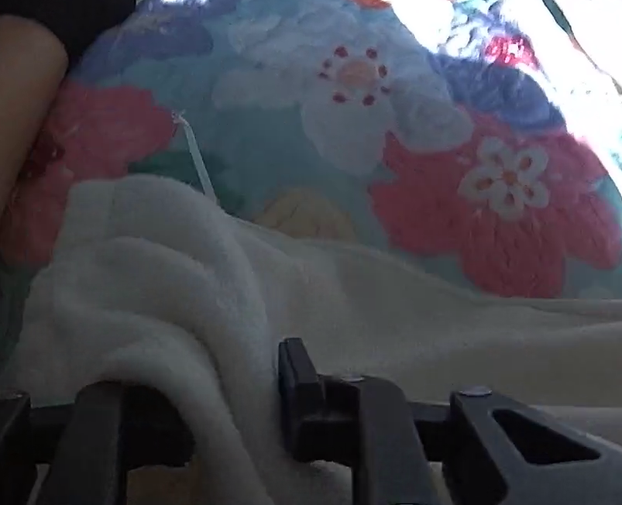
<question>Compute the depth of the spot at (349,83) in camera coordinates. (in centimeters) Number only.</question>
<answer>35.9</answer>
<question>How much deeper does the spot at (587,31) sit in the image than the spot at (524,286)? (in centimeters) Number only.</question>
<answer>16.8</answer>
<question>How far from the spot at (349,83) is the spot at (368,333)? (in centimeters) Number only.</question>
<answer>18.8</answer>
<question>Is the separation between the spot at (402,62) and the camera under 50 cm?</question>
<answer>Yes</answer>
<question>Could you work out the distance between the spot at (524,286) and the spot at (404,306)? (in centimeters) Number only.</question>
<answer>8.3</answer>
<question>distance the spot at (318,53) and the spot at (402,62)
(in centimeters) Number only.</question>
<answer>5.9</answer>
